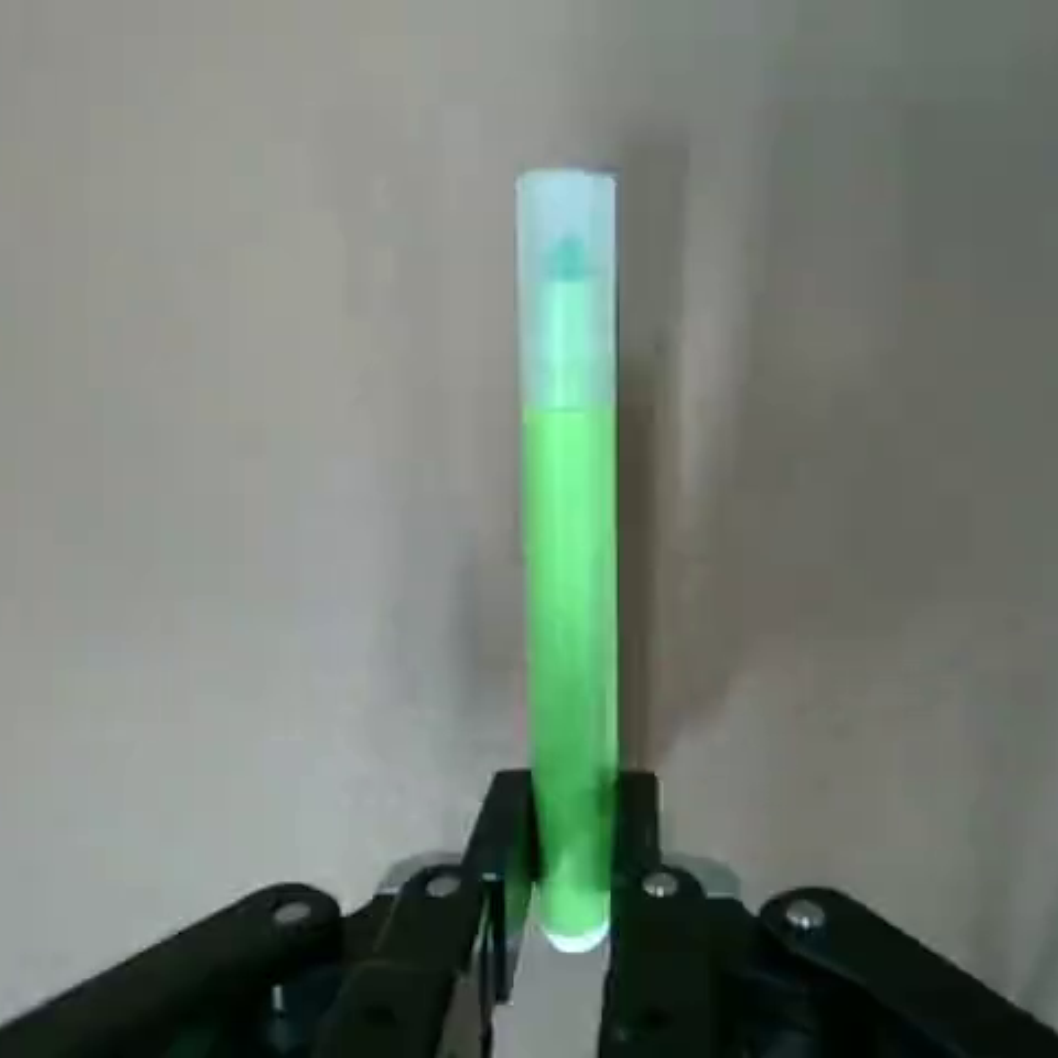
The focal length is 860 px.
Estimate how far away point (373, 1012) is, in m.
0.078
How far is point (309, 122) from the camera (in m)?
0.177
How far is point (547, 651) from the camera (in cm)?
13.7
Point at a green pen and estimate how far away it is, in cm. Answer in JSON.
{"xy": [567, 574], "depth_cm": 13.4}
